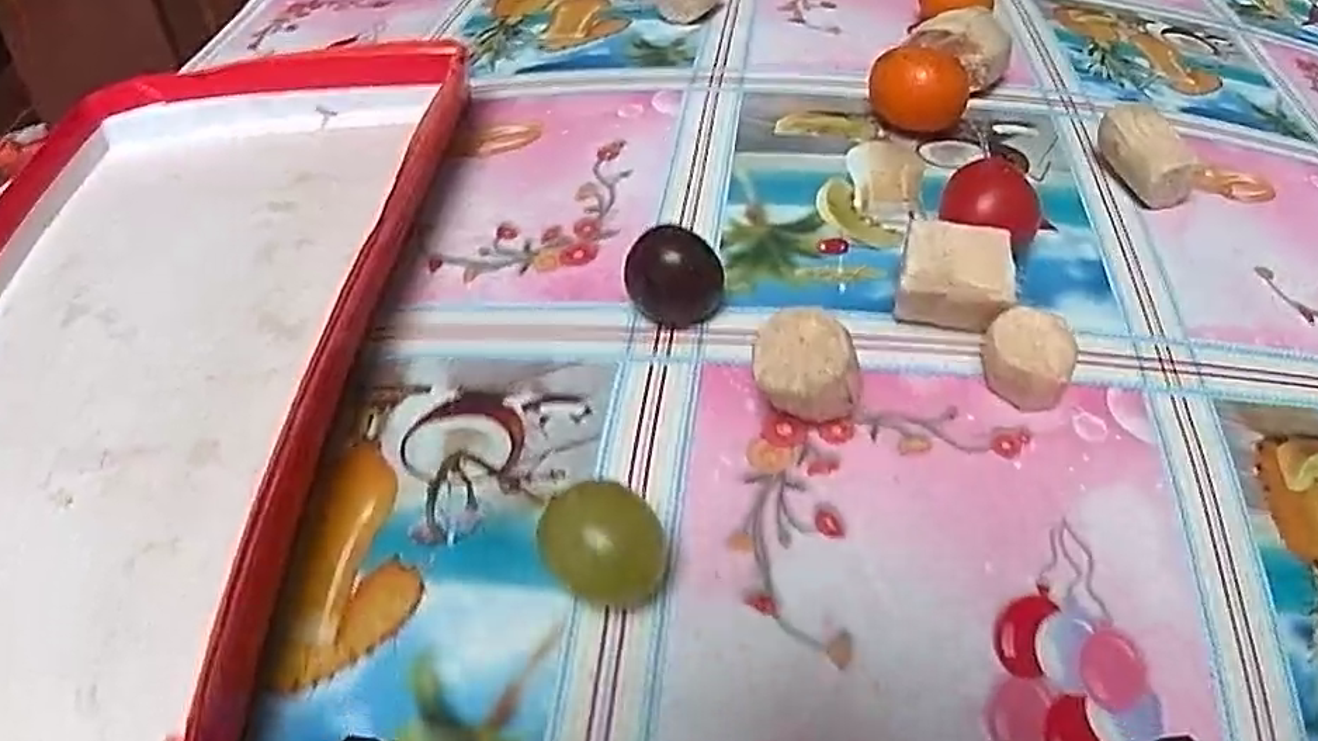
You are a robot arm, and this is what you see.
Determine the physical width of the green grape at (602,543). Roughly is fine.
Answer:
roughly 26 mm
Work out how far the green grape at (602,543) is from the camera's viewpoint. Roughly is fine.
Answer:
roughly 168 mm
